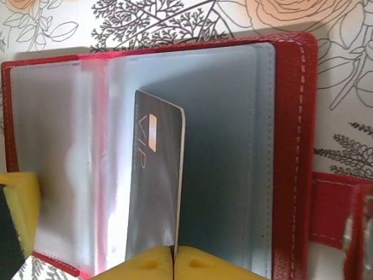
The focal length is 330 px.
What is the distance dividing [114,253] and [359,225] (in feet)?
0.329

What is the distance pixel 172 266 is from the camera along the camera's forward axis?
0.078 m

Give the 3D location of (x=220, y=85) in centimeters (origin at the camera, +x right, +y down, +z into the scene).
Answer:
(1.1, -1.9, 11.3)

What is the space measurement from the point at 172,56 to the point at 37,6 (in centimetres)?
9.4

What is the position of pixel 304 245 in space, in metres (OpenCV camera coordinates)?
(0.036, 0.032, 0.103)

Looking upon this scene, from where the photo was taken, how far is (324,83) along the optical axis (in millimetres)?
100

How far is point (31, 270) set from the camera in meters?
0.183

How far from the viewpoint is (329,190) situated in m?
0.099

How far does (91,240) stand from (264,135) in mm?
97

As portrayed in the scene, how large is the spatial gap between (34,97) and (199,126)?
0.318 feet

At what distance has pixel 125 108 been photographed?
0.451 ft

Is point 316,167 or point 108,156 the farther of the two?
point 108,156

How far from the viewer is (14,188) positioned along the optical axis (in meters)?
0.133

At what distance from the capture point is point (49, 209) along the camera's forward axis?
0.549ft

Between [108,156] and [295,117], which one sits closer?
[295,117]

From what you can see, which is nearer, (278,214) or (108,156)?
(278,214)

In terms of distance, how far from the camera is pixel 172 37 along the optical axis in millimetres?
126

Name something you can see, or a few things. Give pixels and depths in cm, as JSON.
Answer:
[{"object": "holder", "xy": [290, 154], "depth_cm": 10.3}, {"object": "dark card", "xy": [158, 179], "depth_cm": 10.5}]
